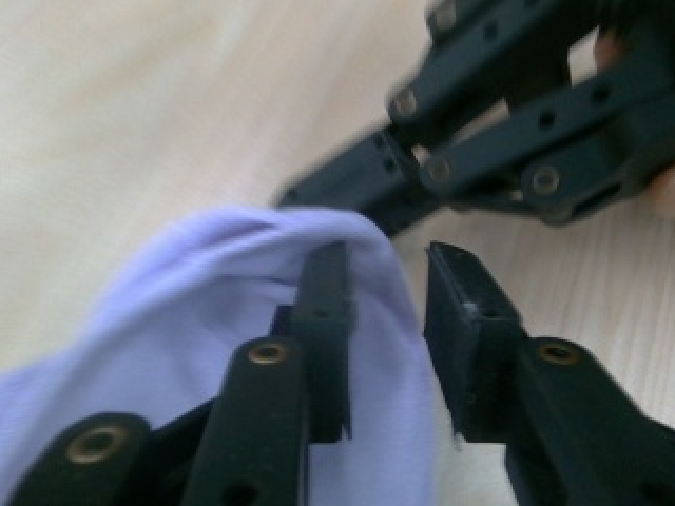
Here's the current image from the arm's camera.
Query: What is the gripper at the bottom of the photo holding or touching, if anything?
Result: A light purple cloth
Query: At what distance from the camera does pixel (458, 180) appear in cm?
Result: The depth is 9.7 cm.
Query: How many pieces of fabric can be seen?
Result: There is one piece of fabric.
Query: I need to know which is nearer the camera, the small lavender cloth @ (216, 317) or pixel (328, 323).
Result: The closer one is pixel (328, 323).
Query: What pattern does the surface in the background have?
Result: It has a pale wood-grain pattern with fine streaks.
